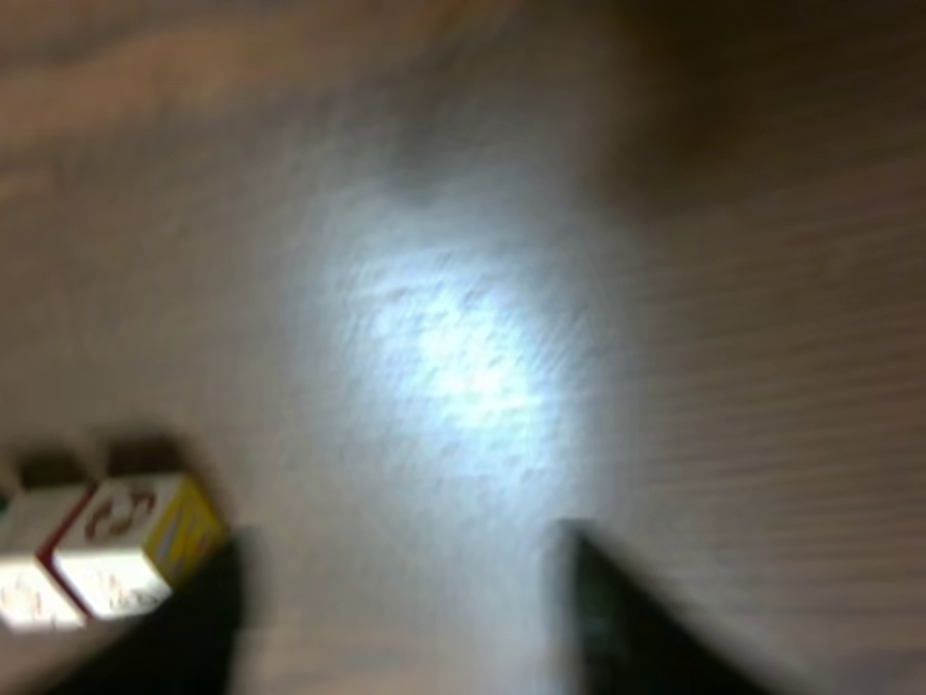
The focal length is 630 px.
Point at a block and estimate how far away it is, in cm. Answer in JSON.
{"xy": [137, 541], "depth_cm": 16.5}
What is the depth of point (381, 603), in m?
0.20
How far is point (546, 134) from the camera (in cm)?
11.6
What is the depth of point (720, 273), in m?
0.12
